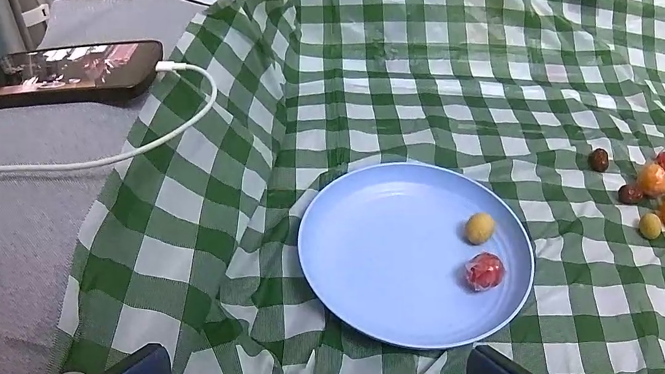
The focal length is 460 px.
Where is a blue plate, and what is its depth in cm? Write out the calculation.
Pixel: (384, 251)
Endpoints: (299, 228), (533, 283)
Size in pixels = √((533 − 299)² + (283 − 228)²) = 240 px
True size ≈ 20.1 cm
Distance from the camera = focal length × true size ÷ size in pixels = 460 × 20.1 ÷ 240 = 38.5 cm
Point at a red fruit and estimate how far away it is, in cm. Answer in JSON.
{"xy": [483, 273], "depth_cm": 35.0}
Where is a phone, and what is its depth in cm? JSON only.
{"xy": [112, 73], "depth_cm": 29.6}
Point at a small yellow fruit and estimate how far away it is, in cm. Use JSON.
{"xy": [480, 228], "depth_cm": 38.9}
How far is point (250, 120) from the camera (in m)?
0.439
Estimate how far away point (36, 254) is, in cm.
20.8
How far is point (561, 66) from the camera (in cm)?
59.4
